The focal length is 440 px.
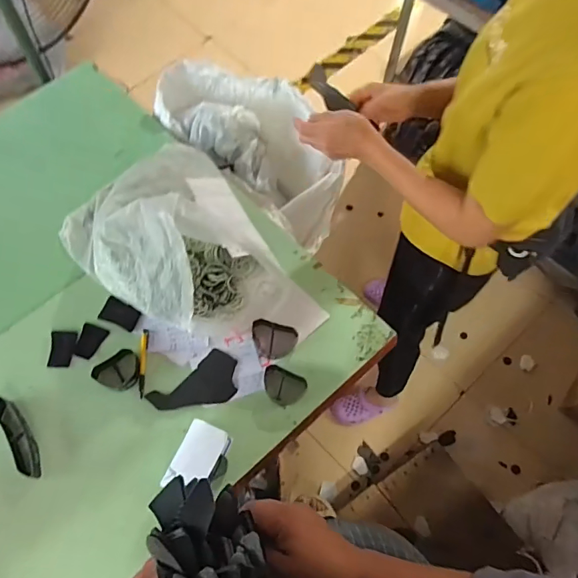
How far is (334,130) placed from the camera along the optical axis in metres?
0.75

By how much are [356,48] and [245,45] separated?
1.840ft

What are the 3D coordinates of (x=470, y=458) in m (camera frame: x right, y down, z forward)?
(0.621, 0.595, 1.487)

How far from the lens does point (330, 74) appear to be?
241.8 cm

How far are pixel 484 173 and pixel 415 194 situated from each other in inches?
4.69

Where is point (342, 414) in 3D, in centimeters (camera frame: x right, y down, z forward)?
(18.0, 44.6, 149.2)

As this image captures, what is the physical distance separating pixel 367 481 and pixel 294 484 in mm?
250

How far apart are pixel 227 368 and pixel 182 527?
19.87 inches

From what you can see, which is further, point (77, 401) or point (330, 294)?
point (330, 294)

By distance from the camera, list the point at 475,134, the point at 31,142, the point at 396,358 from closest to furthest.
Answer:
the point at 475,134 < the point at 31,142 < the point at 396,358

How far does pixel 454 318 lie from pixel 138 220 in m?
1.28

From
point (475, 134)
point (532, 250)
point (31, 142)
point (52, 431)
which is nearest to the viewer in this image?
point (475, 134)

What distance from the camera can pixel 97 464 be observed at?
71.1 cm

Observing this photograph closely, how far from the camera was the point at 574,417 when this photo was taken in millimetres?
1442

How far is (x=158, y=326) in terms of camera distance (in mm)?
851

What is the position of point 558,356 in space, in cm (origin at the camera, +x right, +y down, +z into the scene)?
(97.2, 25.9, 162.9)

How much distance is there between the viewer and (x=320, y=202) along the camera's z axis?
1055mm

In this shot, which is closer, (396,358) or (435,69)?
(396,358)

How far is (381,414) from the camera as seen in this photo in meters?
1.50

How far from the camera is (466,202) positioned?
0.68 m

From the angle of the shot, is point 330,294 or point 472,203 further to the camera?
point 330,294

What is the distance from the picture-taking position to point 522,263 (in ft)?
2.75

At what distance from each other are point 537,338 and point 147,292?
1.46 m
